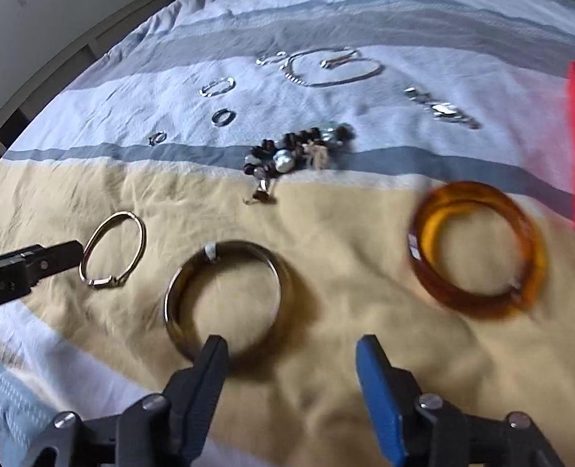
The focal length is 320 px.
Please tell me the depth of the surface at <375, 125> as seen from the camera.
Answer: 0.218 m
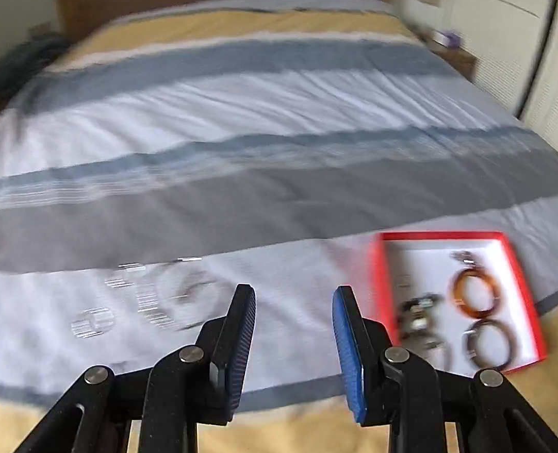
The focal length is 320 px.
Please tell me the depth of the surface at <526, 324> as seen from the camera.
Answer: 0.311 m
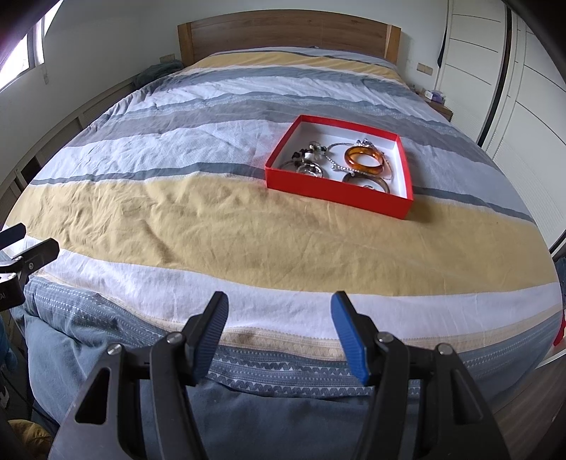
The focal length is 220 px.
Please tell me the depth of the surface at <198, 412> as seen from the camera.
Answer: 0.123 m
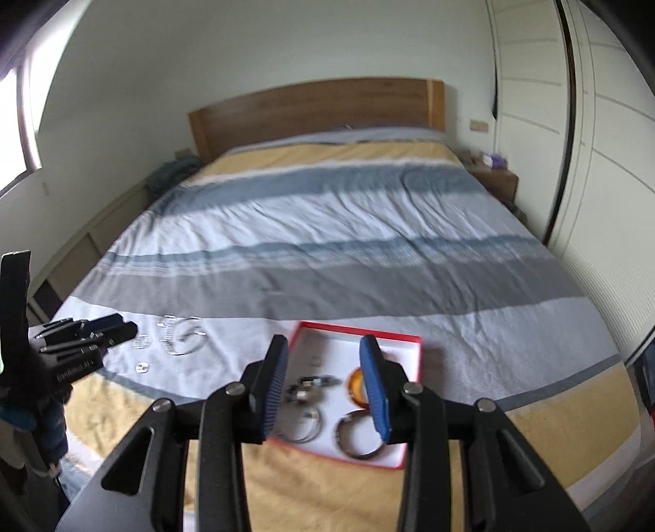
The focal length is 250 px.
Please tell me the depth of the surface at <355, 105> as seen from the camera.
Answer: 1.392 m
